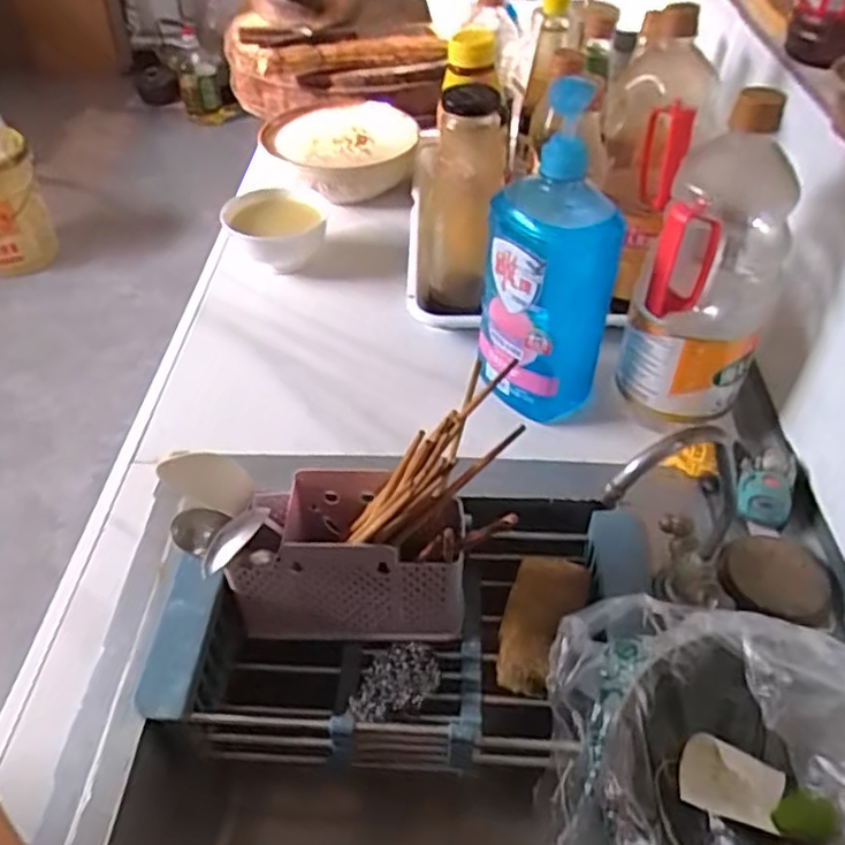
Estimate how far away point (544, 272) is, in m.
0.580
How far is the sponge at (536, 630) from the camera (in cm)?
60.3
